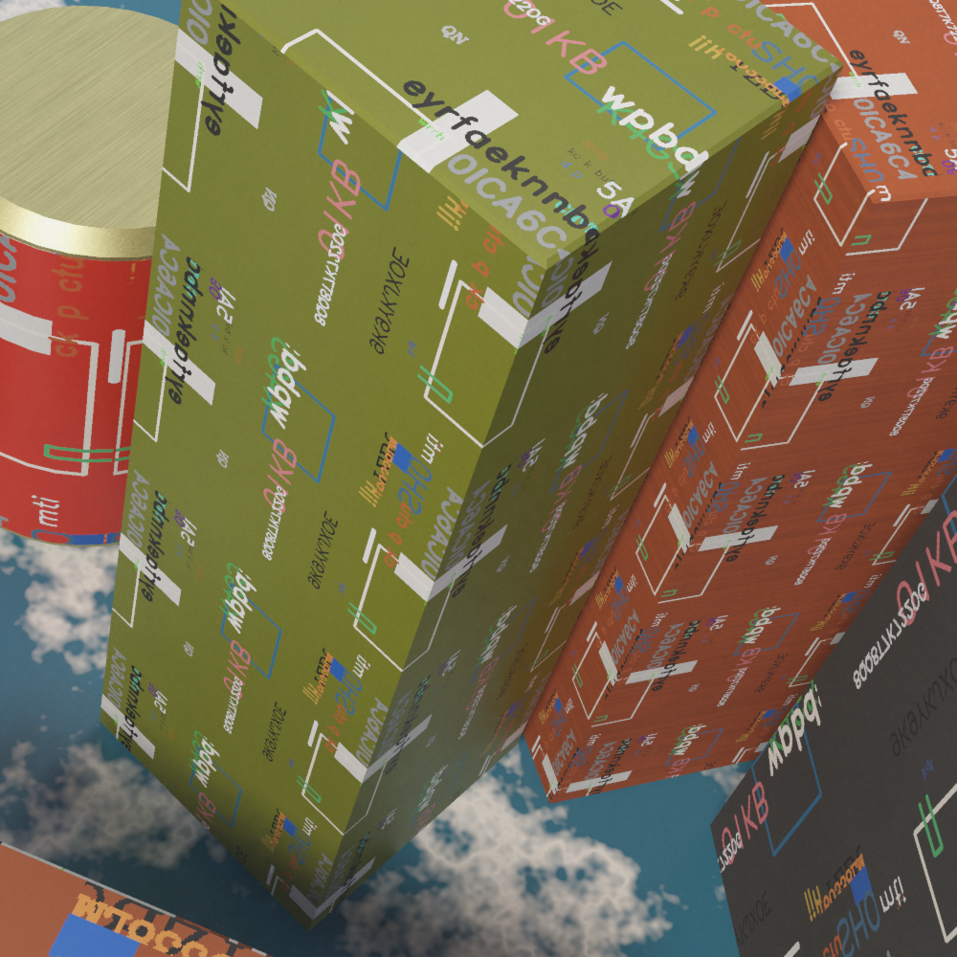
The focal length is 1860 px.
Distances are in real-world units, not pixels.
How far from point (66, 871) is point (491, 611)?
87 mm

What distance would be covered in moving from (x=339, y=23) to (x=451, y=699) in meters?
0.148

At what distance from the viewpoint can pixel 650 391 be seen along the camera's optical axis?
0.319 m

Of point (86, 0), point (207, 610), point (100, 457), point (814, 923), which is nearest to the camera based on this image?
point (207, 610)

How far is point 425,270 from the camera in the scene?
256 mm

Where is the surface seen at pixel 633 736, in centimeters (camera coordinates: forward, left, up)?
(42.0, -3.5, -5.8)

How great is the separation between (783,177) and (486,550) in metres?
0.077

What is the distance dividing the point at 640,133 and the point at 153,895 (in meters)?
0.221

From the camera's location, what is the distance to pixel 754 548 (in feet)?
1.189

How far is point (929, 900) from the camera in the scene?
1.113 feet

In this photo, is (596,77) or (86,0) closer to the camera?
(596,77)

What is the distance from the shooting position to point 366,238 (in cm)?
26.2

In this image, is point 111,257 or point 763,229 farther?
point 111,257

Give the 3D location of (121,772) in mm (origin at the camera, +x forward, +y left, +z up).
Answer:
(419, 80, -66)

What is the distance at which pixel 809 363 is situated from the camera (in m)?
0.312

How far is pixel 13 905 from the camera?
29.5 cm

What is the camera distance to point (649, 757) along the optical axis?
0.433 metres

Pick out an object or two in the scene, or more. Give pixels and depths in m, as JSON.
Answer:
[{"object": "box", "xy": [414, 382], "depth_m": 0.272}]
